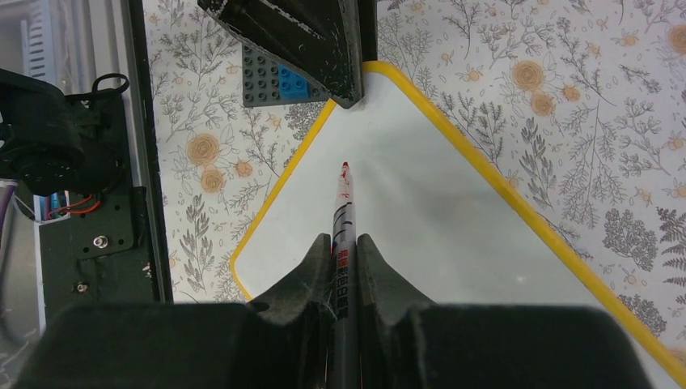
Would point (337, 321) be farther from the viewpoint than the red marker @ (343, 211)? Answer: No
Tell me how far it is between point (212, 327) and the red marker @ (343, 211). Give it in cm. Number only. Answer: 13
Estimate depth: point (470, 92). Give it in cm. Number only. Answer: 42
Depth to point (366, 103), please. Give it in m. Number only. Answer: 0.20
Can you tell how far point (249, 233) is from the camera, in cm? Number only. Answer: 32
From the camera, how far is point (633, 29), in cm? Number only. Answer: 43
